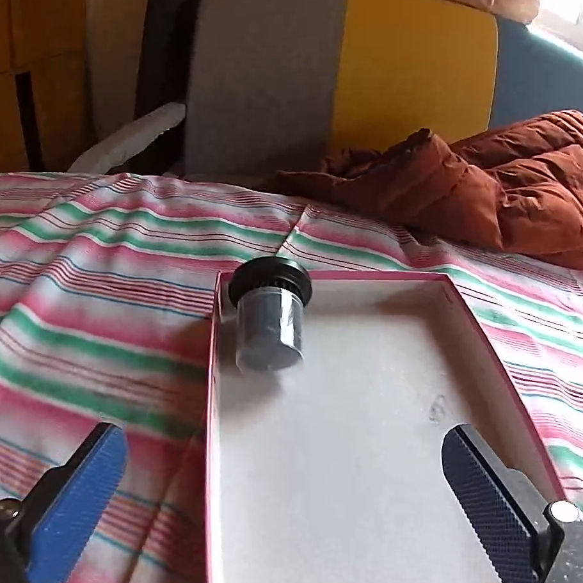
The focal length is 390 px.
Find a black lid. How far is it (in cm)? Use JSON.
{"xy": [270, 271], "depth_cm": 25.8}
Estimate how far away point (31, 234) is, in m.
0.372
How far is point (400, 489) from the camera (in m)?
0.200
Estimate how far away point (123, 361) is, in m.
0.265
